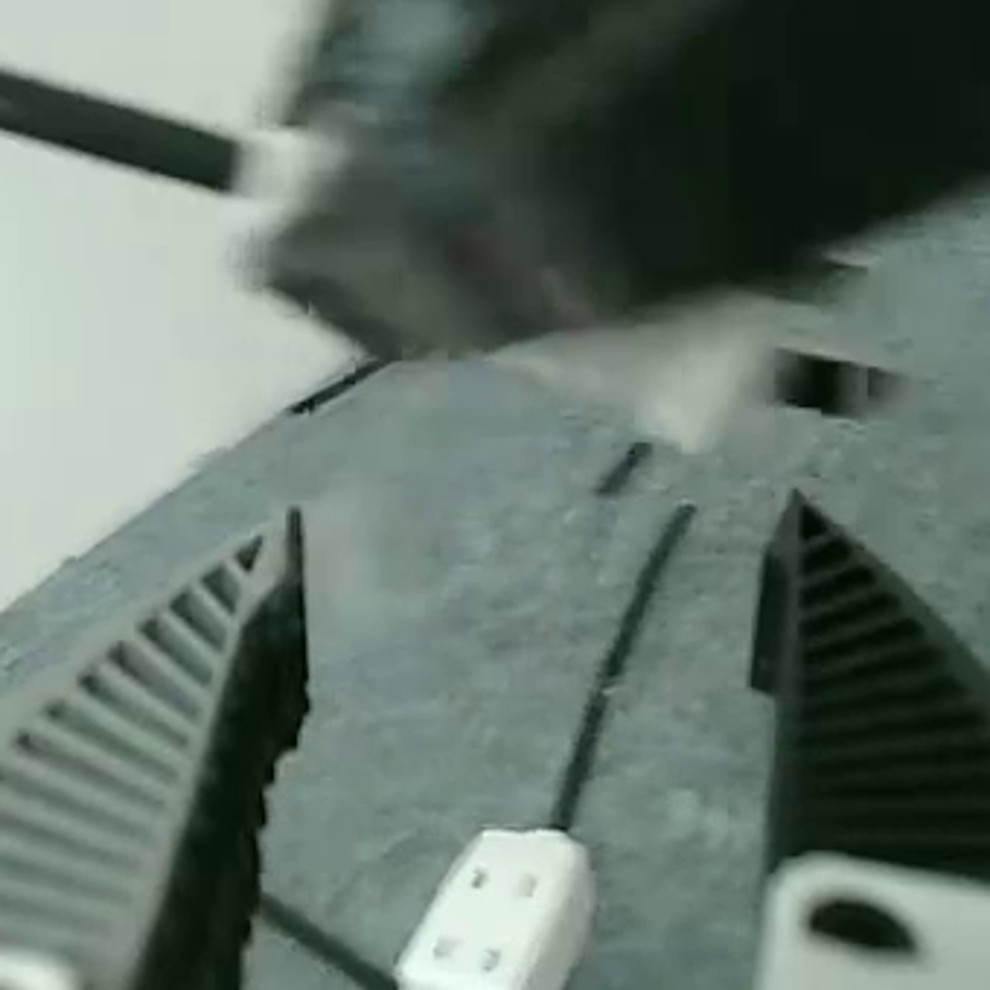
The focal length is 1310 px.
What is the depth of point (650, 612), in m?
0.401
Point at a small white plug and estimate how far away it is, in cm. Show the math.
Location: (493, 915)
Edge pixels: (420, 921), (589, 921)
Span in pixels = 589 − 420 = 169 px
True span ≈ 4.0 cm
Depth = focal length × true span ÷ span in pixels = 1310 × 4.0 ÷ 169 = 31.0 cm
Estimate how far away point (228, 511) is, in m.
0.512
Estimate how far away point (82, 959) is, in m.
0.075
